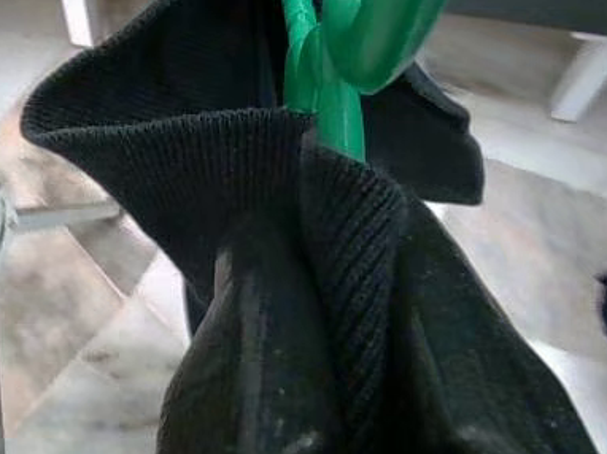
* **the point at [289, 259] vs the point at [92, 296] nearer:** the point at [289, 259]
* **front-most of the point at [221, 65], the point at [318, 194]:** the point at [318, 194]
* **viewer distance to the point at [272, 154]:** 0.097 m
* **nearest to cam (the point at [223, 205]|the point at [555, 137]):** the point at [223, 205]
* **the point at [555, 137] / the point at [92, 296] distance:** 0.698 m
